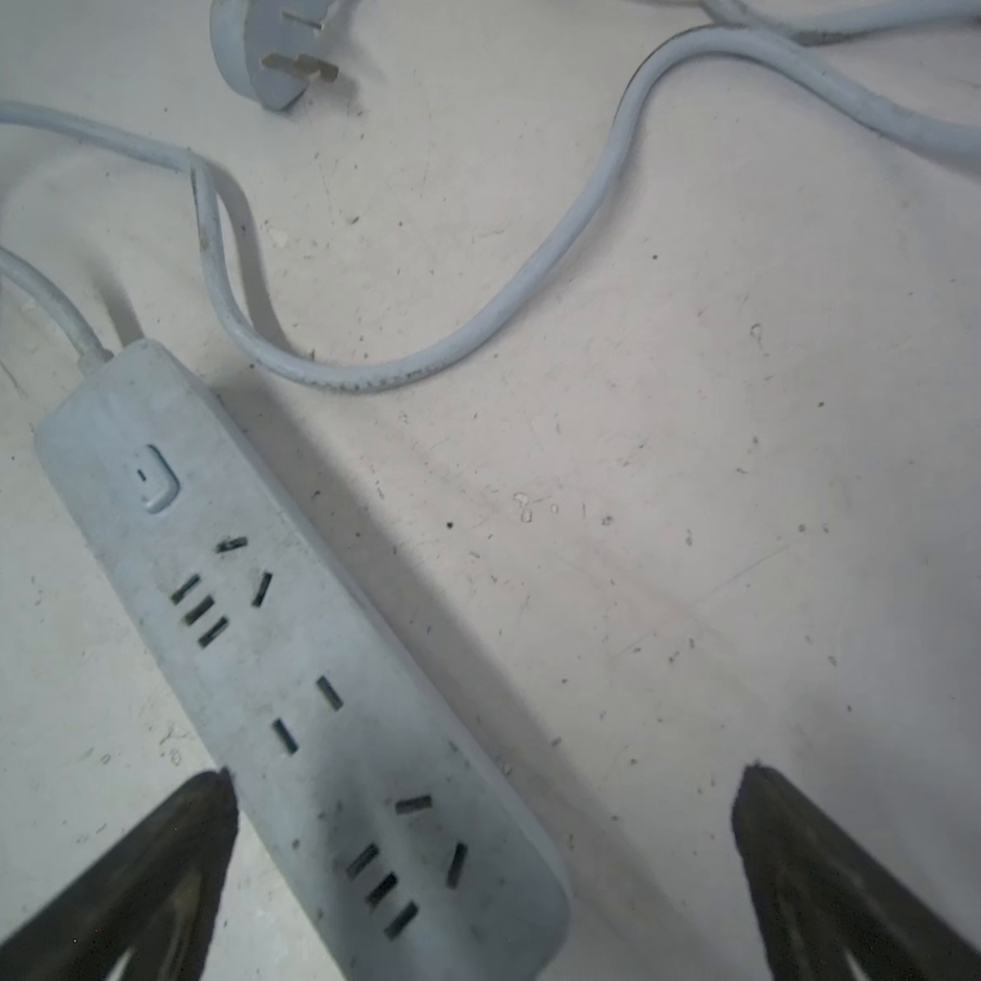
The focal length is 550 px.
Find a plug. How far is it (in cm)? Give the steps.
Pixel: (258, 63)
Endpoints: (214, 55), (320, 55)
Size in the image = 320 - 214 = 106 px
Actual size ≈ 3.9 cm
Distance = focal length × actual size / size in the image = 550 × 3.9 / 106 = 20.2 cm
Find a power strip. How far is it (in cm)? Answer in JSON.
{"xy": [416, 856], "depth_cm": 11.4}
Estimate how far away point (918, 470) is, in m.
0.148
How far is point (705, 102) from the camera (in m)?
0.189
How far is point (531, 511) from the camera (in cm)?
15.7
